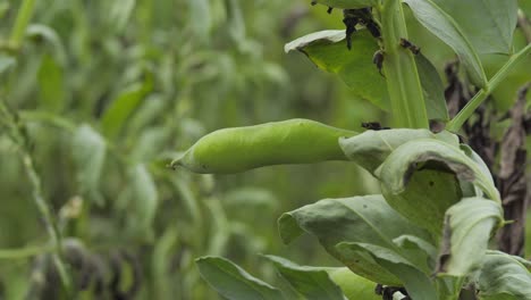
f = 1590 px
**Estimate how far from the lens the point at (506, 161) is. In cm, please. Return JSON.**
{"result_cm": 114.4}

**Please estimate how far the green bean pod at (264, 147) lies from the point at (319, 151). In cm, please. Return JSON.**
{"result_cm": 2.8}

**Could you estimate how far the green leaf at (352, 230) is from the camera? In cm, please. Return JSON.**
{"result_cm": 80.7}

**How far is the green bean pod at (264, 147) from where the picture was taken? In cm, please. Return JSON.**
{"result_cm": 80.9}

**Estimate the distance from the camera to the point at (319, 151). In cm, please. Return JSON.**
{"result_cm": 81.1}

